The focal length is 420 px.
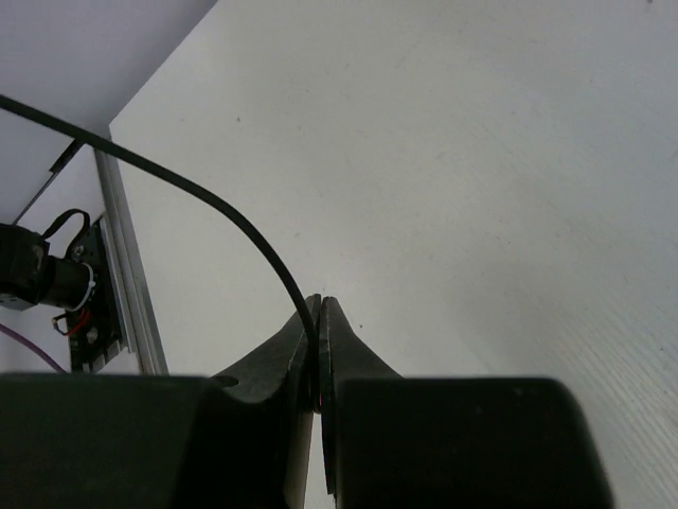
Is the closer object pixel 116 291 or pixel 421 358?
pixel 421 358

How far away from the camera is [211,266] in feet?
1.500

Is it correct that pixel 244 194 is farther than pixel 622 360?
Yes

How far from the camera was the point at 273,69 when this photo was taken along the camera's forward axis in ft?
1.664

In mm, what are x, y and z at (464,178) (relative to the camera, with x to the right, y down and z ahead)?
(101, -66, 336)

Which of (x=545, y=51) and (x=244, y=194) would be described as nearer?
(x=545, y=51)

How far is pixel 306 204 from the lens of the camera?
1.358 ft

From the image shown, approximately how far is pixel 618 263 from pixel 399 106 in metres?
0.230

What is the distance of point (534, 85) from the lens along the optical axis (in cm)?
32.9

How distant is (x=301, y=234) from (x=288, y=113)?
0.156 m

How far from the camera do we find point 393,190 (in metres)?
0.367

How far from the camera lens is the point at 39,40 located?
1.948 feet

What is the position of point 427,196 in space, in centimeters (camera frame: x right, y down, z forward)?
(7.4, -5.4, 34.8)

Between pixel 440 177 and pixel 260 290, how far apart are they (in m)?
0.201

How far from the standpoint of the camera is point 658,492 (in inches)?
8.75

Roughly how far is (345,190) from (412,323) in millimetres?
145

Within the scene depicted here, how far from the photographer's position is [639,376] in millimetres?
241

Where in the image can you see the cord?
[244, 222]
